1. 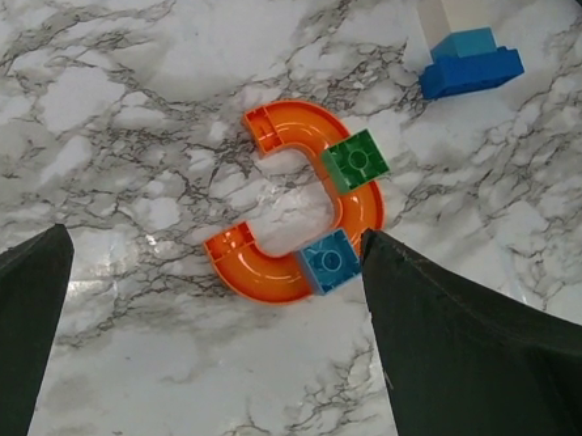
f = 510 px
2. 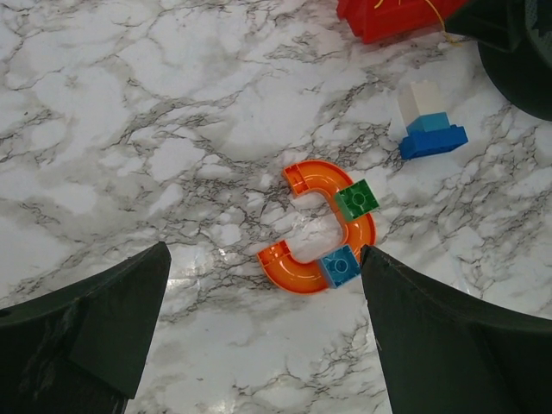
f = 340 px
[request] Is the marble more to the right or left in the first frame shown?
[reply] left
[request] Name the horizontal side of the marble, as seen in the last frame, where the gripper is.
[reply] right
